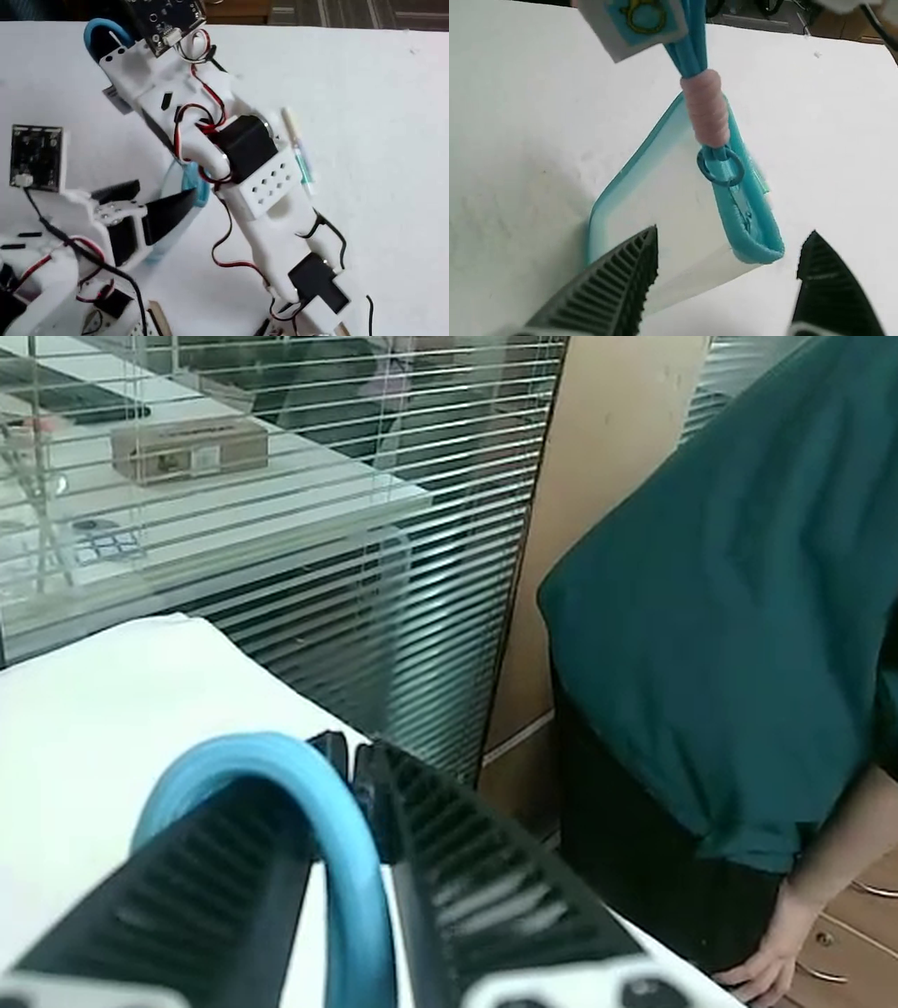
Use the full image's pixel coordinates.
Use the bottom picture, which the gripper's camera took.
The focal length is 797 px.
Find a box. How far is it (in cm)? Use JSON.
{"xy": [189, 448], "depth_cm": 75.6}
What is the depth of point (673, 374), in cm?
134.7
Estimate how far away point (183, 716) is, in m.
0.640
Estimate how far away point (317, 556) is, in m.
0.953
